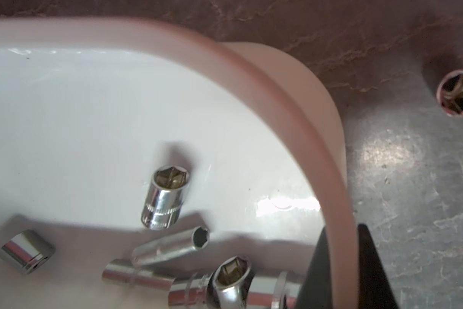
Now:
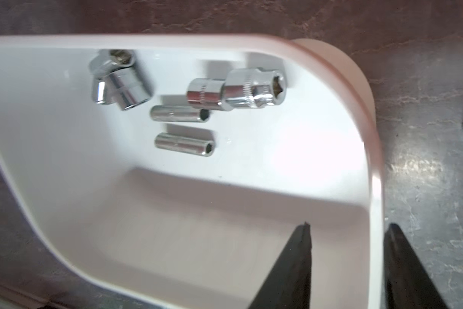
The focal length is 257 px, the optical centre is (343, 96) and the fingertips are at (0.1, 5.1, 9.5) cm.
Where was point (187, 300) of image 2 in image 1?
out of view
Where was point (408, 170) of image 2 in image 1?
[369, 147]
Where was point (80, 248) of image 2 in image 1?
out of view
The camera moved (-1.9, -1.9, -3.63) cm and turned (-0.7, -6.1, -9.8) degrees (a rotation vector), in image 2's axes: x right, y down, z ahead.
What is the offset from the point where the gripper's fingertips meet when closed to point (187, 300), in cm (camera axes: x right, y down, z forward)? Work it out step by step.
In image 1: out of view, so can't triangulate
Depth ≈ 16.5 cm
Right of the camera ≈ -10.1 cm
Down from the camera ≈ 12.3 cm
From the fingertips = (right, down, depth) - fingertips = (-10.1, 12.3, 16.5) - (0.1, 5.1, 9.5) = (-10.2, 7.2, 7.0) cm
If I closed now, would that point be between the fingertips? no
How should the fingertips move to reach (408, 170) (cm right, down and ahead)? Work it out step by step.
In image 1: (369, 147)
Lens distortion: small
Corrected for the turn = (369, 147) rotated by (0.7, 6.1, 9.8) degrees = (388, 151)
Parallax in x = 388 - 408 = -20 px
Pixels from centre = 388 - 343 = 45 px
Depth = (focal length · move right - pixels from centre · move ahead) / parallax = (257 · (-1.9) - 45 · (-3.63)) / (-20) = (-488.3 - (-163.35)) / (-20) = -324.95 / (-20) = 16.2 cm
Right of the camera ≈ 4.1 cm
Down from the camera ≈ 4.4 cm
From the fingertips = (right, down, depth) - fingertips = (4.1, 4.4, 16.2) - (0.1, 5.1, 9.5) = (4.0, -0.7, 6.7) cm
If I closed now, would that point be between the fingertips? no
